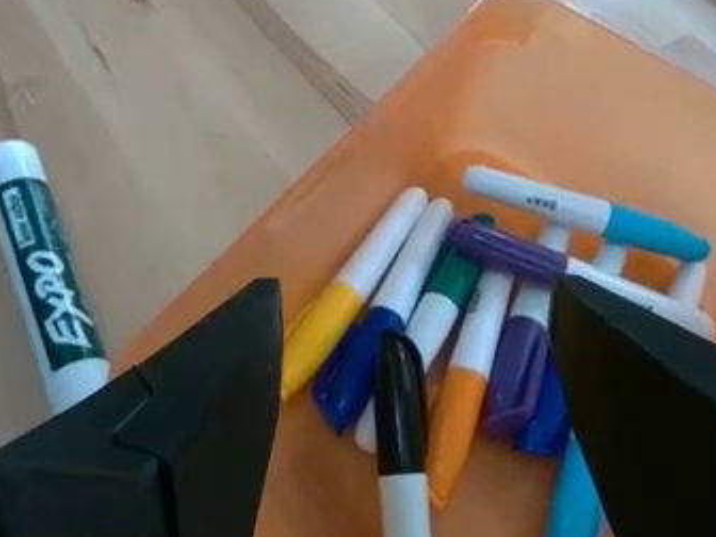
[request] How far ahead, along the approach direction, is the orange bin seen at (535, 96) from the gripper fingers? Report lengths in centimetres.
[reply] about 15.0 cm
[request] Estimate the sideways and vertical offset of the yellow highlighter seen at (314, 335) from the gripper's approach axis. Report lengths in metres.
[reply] 0.026 m to the left, 0.053 m down
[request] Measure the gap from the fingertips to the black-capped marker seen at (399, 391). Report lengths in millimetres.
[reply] about 83 mm
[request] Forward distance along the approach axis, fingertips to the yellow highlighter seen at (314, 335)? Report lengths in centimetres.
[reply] about 8.1 cm
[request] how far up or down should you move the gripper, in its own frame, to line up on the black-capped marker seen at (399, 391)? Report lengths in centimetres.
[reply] 5.7 cm down
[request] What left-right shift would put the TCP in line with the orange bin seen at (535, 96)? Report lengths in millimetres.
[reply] 49 mm to the right
